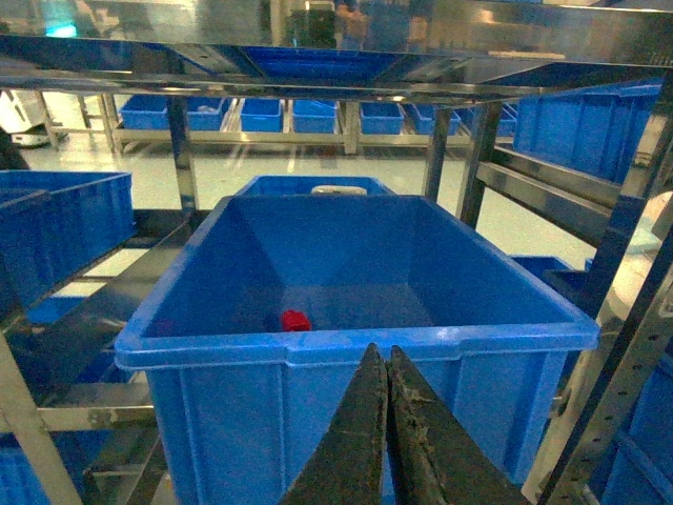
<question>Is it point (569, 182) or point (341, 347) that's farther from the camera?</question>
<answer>Point (569, 182).</answer>
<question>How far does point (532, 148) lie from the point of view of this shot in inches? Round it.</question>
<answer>44 in.</answer>
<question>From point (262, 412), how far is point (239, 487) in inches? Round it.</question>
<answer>3 in.</answer>
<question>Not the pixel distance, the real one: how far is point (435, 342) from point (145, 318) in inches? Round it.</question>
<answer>8 in.</answer>
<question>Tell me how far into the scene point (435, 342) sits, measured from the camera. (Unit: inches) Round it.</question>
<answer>11 in.</answer>
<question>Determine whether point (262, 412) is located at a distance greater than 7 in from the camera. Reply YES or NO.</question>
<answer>YES.</answer>
